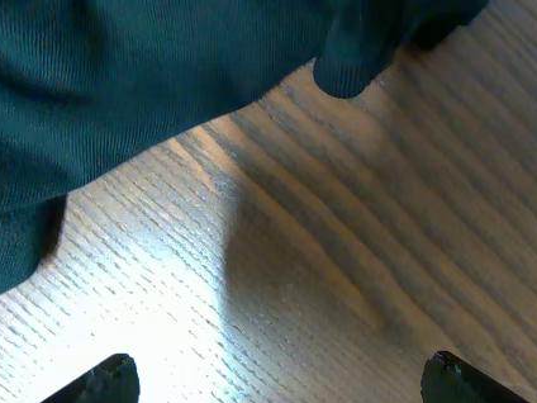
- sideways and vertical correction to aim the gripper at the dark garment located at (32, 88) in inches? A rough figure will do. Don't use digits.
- three inches to the left, two inches up
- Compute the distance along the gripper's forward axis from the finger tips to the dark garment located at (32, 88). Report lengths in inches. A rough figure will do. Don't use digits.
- two inches
